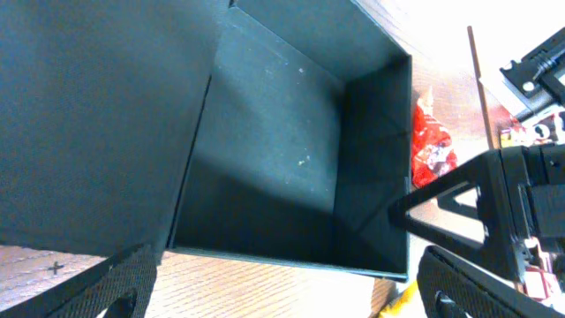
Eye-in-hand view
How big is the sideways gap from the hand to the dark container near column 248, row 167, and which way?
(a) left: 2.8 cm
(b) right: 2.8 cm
(a)
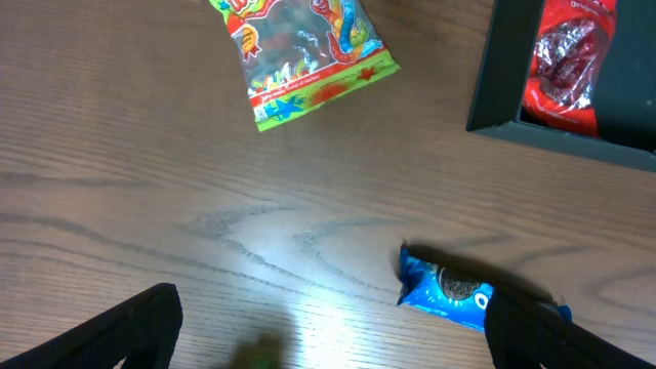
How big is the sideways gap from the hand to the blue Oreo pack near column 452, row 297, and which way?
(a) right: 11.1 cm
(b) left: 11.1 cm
(a)
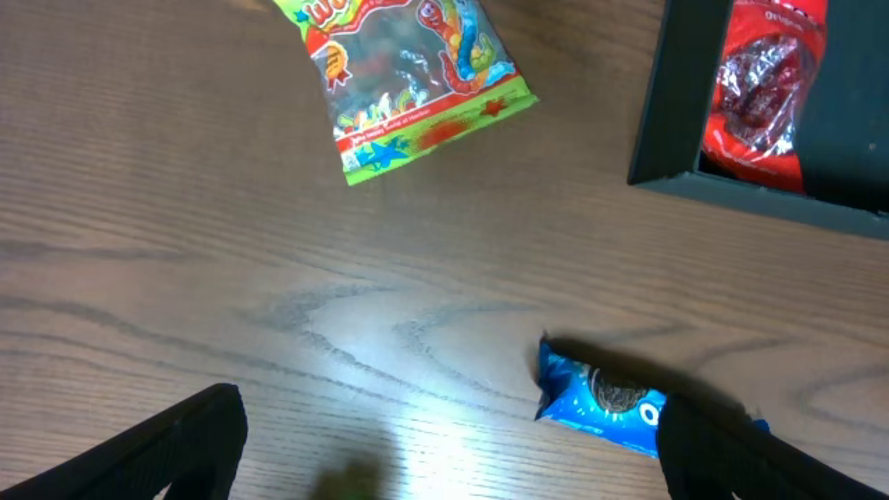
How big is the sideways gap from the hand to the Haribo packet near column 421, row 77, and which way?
left: 1.7 cm
